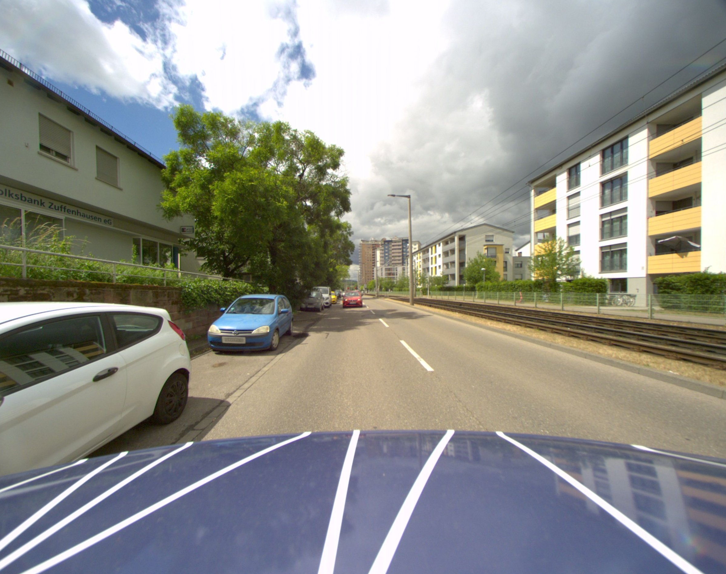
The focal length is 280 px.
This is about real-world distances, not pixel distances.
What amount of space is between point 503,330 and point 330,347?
20.8 ft

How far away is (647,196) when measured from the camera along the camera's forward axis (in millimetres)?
20466

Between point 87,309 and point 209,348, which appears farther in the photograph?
point 209,348

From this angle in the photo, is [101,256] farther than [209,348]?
Yes

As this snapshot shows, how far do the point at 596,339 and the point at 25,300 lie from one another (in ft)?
43.9

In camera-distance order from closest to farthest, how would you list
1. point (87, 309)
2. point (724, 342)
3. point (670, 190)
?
point (87, 309) → point (724, 342) → point (670, 190)

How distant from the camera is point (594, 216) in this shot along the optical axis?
2481 cm

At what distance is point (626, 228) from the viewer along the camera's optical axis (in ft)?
72.4

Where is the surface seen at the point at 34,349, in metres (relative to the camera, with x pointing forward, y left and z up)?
(2.02, 2.45, -0.47)

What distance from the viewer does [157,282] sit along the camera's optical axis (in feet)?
22.7

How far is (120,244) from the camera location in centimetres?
1283

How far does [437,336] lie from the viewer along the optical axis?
30.2ft

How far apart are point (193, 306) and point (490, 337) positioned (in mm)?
8837

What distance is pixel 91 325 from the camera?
2.59 m

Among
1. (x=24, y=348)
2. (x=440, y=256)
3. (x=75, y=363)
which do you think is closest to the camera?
(x=24, y=348)

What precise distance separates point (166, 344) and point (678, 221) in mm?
28048

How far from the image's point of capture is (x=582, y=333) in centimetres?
1043

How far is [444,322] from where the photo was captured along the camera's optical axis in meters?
12.7

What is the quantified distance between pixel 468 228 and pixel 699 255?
42.6 meters

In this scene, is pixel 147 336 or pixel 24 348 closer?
pixel 24 348

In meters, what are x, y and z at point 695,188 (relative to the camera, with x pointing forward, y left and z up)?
(18.49, -21.39, 6.32)

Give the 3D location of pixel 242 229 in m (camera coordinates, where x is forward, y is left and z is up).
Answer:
(10.29, 4.46, 2.15)

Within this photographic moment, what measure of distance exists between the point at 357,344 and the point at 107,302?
5.81 meters
